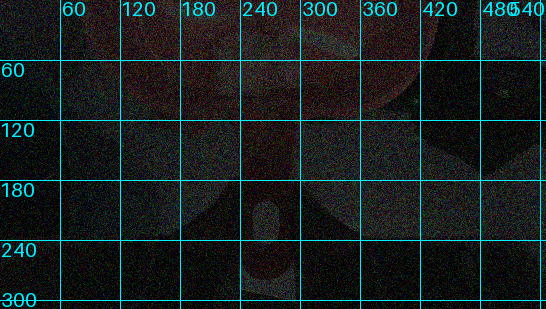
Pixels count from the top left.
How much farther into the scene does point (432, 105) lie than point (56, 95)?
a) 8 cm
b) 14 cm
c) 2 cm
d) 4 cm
a)
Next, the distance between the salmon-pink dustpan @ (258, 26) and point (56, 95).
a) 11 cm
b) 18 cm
a)
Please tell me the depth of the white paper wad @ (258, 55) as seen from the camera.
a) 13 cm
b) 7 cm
a)
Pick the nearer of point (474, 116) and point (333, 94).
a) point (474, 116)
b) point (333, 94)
b)
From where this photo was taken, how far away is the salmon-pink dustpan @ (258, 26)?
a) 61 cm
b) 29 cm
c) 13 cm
c)
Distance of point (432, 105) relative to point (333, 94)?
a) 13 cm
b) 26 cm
a)
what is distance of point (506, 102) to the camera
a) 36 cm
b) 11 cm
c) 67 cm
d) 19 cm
d)
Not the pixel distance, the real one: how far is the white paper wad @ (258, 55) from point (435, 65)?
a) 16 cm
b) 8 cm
a)
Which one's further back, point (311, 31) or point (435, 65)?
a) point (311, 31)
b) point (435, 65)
b)
